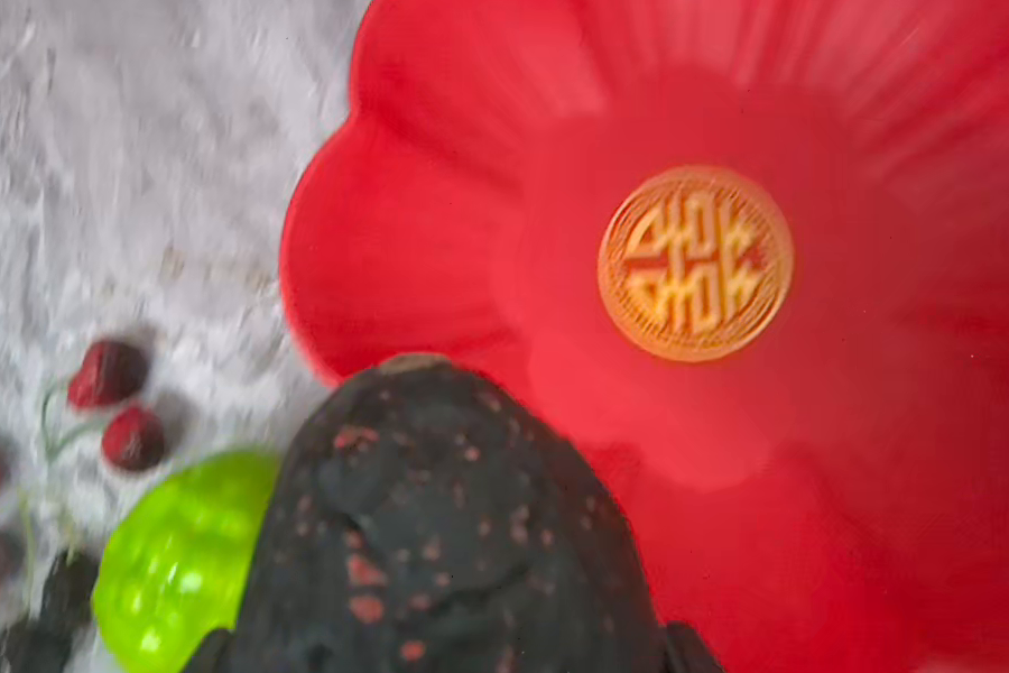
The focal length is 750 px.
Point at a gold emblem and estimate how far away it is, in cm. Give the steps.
Position in the image: (693, 249)
Edge pixels: (643, 347), (747, 181)
Span in the image = √((747 − 643)² + (347 − 181)²) = 196 px
Physical span ≈ 6.3 cm
Depth = focal length × physical span / span in the image = 750 × 6.3 / 196 = 24.1 cm
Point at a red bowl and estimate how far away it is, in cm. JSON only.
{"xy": [768, 160], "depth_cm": 25.4}
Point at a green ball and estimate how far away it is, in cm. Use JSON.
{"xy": [185, 540], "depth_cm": 22.2}
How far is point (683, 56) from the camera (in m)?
0.269
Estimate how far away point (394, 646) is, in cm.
7.1
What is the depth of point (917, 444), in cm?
21.5
